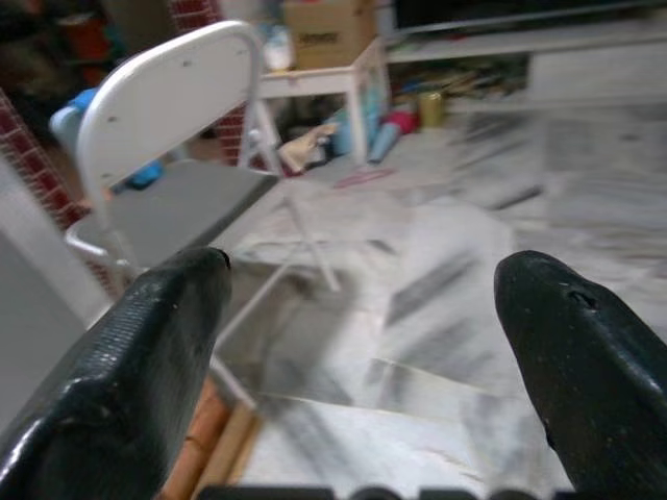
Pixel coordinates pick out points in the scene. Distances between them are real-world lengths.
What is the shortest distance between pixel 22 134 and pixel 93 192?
0.504 meters

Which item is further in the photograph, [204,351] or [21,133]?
[21,133]

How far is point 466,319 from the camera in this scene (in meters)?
1.043

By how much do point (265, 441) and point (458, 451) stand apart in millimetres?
393

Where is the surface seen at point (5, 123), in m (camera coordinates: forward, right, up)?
(0.913, -0.719, 0.277)

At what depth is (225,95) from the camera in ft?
2.576

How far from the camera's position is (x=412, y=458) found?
2.678 feet

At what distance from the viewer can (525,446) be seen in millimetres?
799

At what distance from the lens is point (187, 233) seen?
2.719 feet

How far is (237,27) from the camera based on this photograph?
706 mm

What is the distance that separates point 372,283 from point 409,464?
1.655ft

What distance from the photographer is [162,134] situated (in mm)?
679

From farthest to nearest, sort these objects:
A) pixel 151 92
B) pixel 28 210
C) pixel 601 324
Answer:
pixel 28 210
pixel 151 92
pixel 601 324

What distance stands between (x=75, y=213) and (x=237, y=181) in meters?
0.437

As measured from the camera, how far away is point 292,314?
116.9cm

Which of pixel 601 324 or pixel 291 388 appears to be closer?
pixel 601 324

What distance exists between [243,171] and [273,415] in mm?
560

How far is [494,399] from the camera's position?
2.878 ft

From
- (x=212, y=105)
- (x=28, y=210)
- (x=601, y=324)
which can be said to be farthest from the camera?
(x=28, y=210)

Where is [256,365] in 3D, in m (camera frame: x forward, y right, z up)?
(1.052, -0.201, -0.282)

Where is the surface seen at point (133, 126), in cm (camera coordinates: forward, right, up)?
(61.5, -29.7, 18.2)

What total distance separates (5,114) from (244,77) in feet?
1.801

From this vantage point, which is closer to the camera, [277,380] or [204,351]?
[204,351]
